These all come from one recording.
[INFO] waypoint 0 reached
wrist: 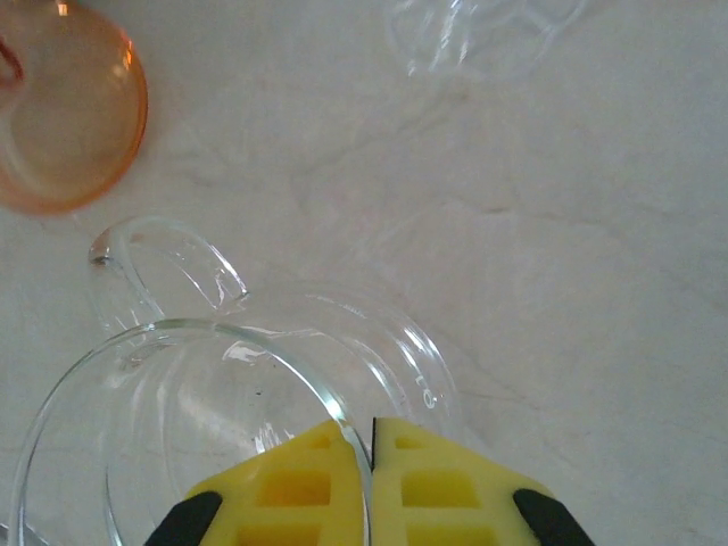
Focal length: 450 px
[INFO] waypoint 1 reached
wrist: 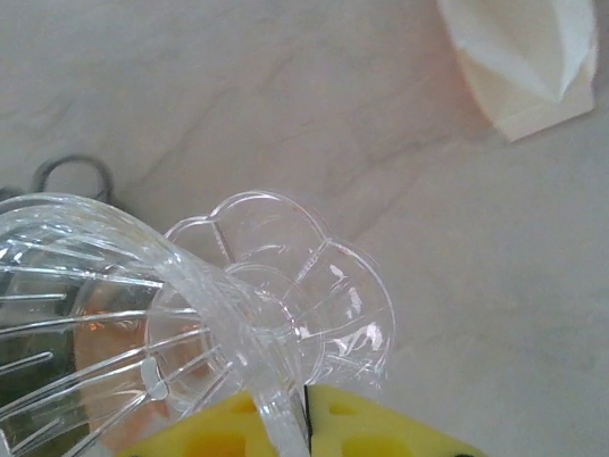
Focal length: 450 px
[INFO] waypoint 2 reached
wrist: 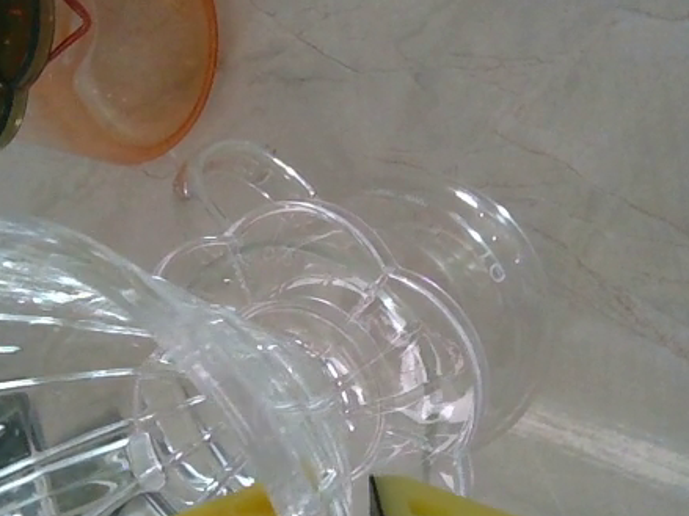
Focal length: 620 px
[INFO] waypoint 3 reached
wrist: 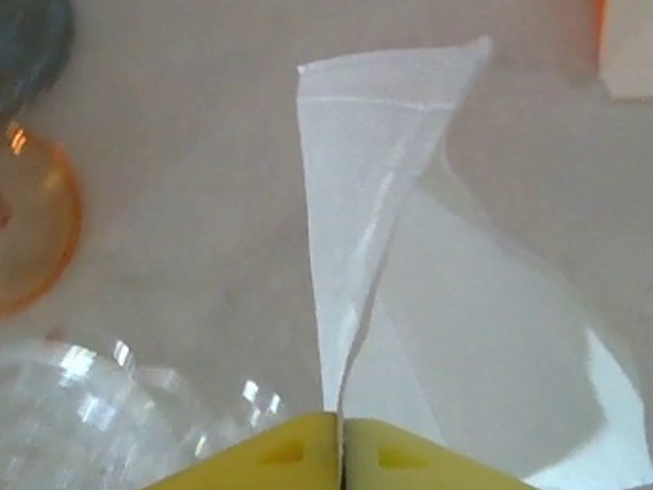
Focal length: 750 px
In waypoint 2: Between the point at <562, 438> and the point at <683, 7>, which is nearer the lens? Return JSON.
{"estimate": "point at <683, 7>"}
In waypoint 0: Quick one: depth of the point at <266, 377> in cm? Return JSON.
{"estimate_cm": 20.9}
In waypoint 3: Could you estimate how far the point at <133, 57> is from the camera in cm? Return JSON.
{"estimate_cm": 41.2}
